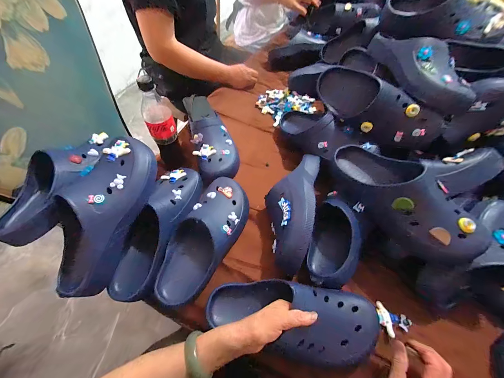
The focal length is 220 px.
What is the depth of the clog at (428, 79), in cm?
50.1
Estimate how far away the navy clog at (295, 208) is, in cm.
47.0
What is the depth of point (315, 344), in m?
0.323
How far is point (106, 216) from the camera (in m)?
0.333
